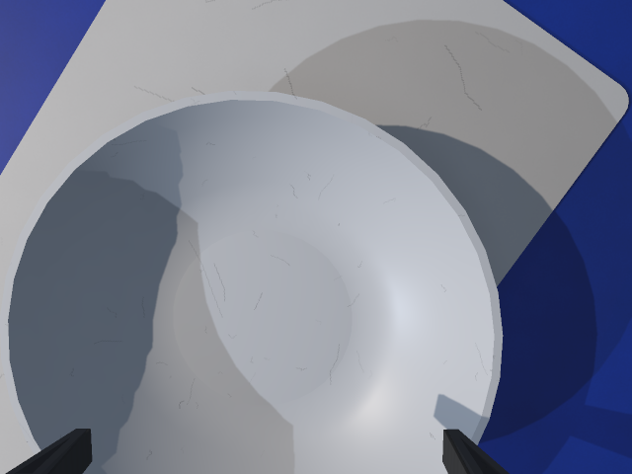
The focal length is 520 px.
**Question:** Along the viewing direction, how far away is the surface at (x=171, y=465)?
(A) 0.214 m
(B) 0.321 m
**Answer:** (A) 0.214 m

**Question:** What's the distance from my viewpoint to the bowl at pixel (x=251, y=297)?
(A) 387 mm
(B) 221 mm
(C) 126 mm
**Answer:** (B) 221 mm

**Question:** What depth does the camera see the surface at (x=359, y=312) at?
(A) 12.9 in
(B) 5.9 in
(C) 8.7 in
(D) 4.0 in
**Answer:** (C) 8.7 in

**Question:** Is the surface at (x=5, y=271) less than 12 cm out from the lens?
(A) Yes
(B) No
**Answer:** (B) No

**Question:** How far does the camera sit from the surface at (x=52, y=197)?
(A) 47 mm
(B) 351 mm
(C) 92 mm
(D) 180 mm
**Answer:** (D) 180 mm

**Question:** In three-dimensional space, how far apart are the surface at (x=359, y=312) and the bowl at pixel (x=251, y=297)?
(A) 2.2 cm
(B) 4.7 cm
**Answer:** (B) 4.7 cm

